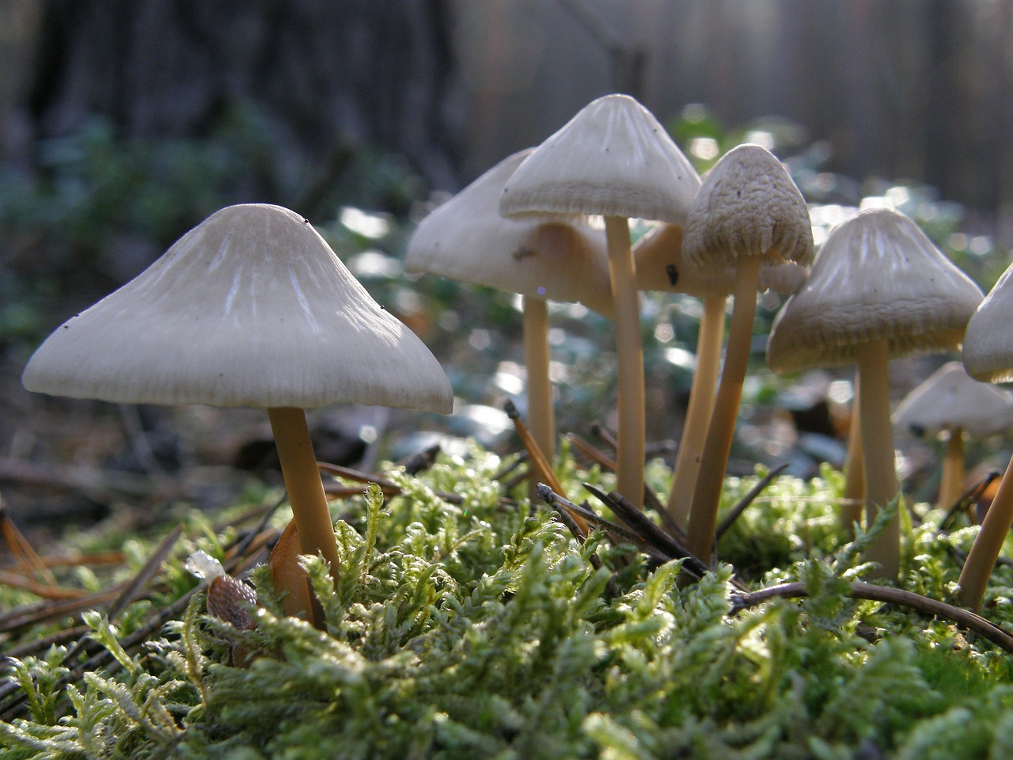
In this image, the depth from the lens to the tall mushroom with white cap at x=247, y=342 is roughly 8.3 cm.
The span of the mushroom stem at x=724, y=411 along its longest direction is 3.3 cm.
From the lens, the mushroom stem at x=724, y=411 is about 10.9 cm away.
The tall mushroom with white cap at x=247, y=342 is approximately 3.3 cm in width.
